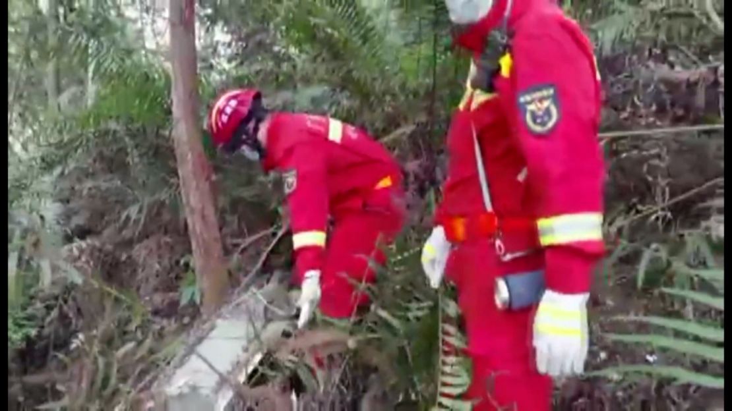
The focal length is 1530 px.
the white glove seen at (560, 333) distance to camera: 441 cm.
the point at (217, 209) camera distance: 574 cm.
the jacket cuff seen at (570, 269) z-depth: 438 cm.
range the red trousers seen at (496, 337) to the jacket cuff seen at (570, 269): 45 cm.
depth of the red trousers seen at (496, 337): 472 cm.
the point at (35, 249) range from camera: 591 cm.
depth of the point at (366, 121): 568 cm.
